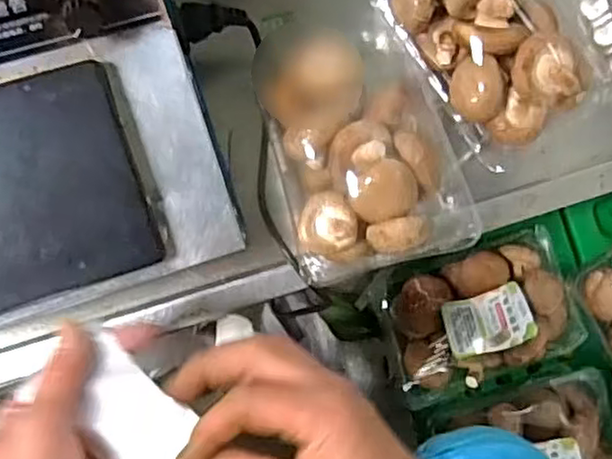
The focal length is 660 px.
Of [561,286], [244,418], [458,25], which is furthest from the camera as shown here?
[561,286]

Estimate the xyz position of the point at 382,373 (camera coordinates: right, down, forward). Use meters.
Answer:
(0.083, 0.153, 0.709)

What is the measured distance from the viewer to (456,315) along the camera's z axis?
560 millimetres

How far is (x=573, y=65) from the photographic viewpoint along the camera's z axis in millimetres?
468

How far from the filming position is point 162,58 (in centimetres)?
41.2

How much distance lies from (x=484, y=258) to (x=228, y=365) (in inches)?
12.77

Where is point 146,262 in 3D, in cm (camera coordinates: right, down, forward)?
(-9.6, 2.0, 40.9)

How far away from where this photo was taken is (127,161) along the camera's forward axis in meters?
0.400

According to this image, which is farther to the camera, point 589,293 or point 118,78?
point 589,293

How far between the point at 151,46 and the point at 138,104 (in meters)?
0.037

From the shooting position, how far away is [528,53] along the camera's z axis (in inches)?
17.95

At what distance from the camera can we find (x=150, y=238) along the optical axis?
1.339 feet

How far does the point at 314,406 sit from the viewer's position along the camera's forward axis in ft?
1.015

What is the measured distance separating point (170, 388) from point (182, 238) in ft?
0.355

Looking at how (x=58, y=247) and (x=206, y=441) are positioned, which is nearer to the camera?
(x=206, y=441)

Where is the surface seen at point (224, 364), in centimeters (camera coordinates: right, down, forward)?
(-4.0, 6.7, 33.7)

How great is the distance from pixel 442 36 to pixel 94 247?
0.298 meters

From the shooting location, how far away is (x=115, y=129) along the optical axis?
0.400 meters

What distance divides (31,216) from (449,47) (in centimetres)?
31.8

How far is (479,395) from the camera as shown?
0.621m

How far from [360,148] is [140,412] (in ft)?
0.690

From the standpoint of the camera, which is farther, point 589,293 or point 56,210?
point 589,293

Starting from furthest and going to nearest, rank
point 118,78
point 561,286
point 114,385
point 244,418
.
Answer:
point 561,286 → point 118,78 → point 114,385 → point 244,418
